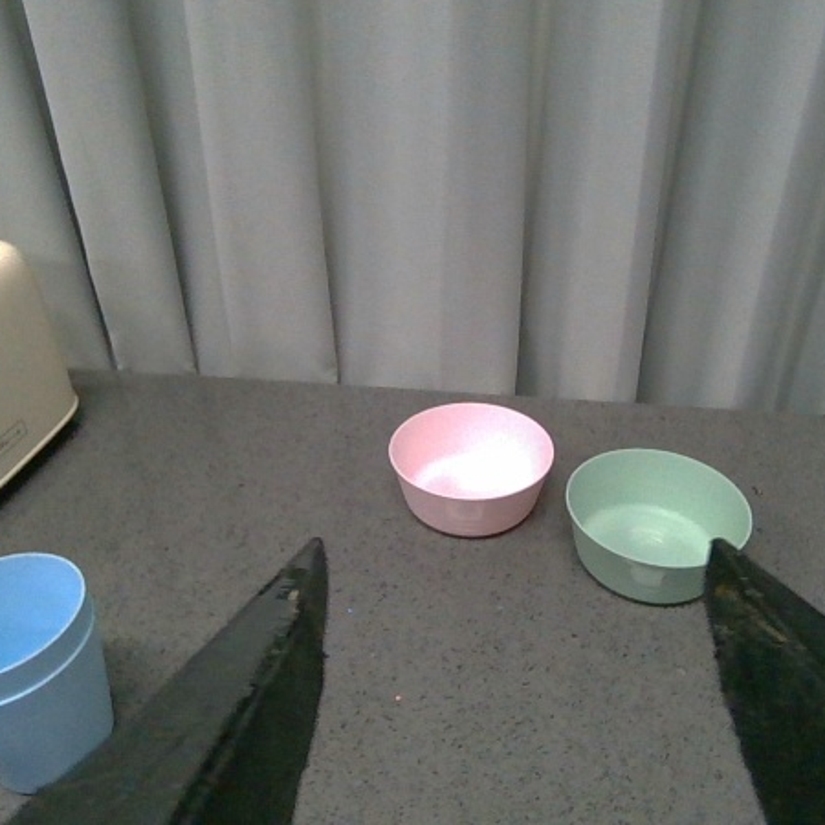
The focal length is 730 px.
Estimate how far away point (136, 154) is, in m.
0.597
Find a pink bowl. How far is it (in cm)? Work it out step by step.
Pixel: (472, 462)
Edge pixels: (395, 470), (549, 470)
Size in pixels = 549 - 395 = 154 px
Real size ~ 11.3 cm
Depth = focal length * real size / size in pixels = 730 * 11.3 / 154 = 53.6 cm
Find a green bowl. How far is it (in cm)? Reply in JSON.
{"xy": [648, 508], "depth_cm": 53.1}
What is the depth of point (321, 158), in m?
0.609
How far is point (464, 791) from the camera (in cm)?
35.6
